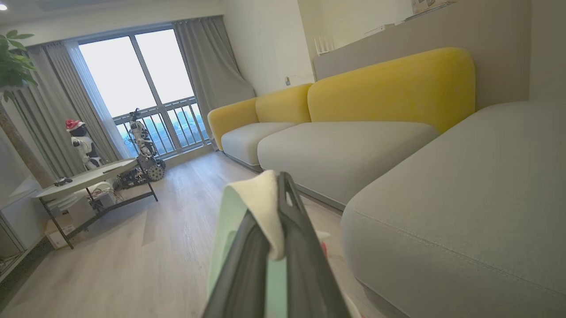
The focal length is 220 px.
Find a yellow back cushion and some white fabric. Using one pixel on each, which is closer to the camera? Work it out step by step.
Yellow back cushion: at (415, 88), depth ≈ 110.8 cm
White fabric: at (240, 140), depth ≈ 211.1 cm
Comparison: 110.8 < 211.1
Closer: yellow back cushion
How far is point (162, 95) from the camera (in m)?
3.281
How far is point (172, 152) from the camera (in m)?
3.443
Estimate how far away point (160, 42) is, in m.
3.199
